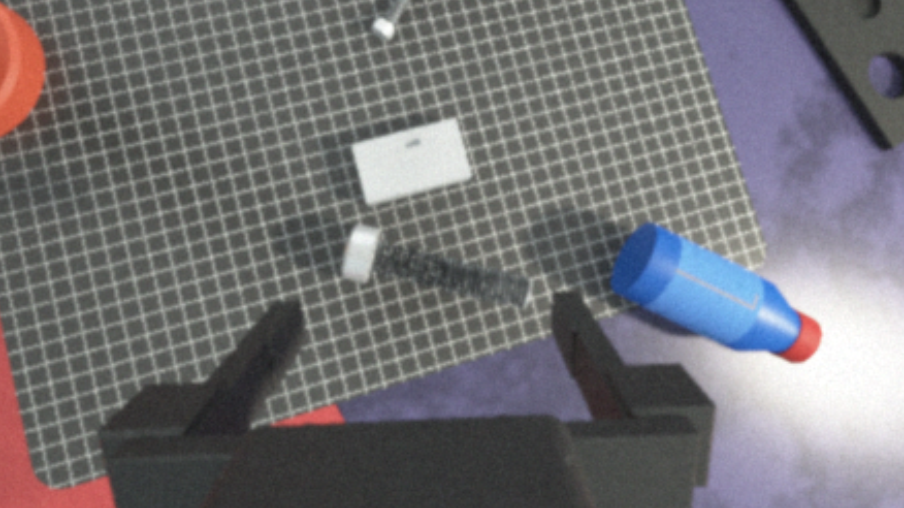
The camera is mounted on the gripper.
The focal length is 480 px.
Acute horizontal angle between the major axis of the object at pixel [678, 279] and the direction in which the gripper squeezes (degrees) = 28°
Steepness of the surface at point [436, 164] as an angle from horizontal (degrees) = 0°
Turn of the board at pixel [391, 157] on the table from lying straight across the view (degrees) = 16°
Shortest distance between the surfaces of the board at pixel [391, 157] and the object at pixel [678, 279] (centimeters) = 10.4 centimeters
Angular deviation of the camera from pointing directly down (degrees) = 3°
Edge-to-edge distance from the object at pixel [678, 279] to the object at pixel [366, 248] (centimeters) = 4.9 centimeters
